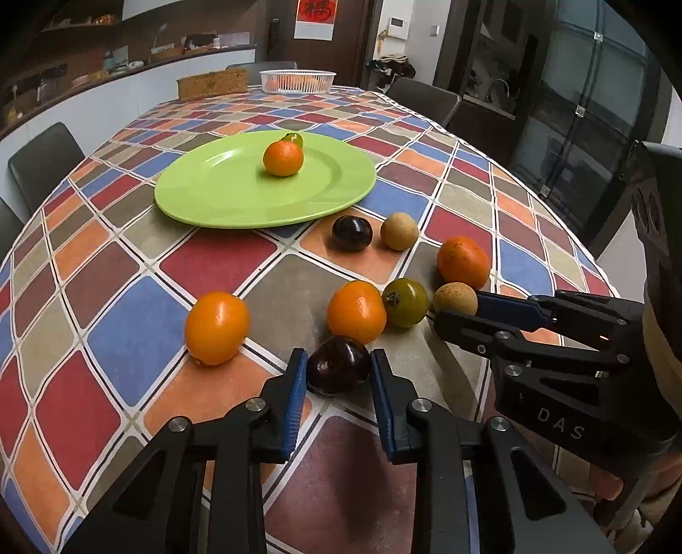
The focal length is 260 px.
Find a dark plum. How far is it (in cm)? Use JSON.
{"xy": [338, 365], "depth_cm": 10.9}
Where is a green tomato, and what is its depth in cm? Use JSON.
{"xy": [405, 301], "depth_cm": 13.5}
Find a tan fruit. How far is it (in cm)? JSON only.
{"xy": [398, 231], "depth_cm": 17.8}
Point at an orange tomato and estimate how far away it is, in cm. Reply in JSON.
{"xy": [216, 327], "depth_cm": 11.0}
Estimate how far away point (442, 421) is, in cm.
6.9
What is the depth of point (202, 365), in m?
0.119
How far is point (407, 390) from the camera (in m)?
0.089
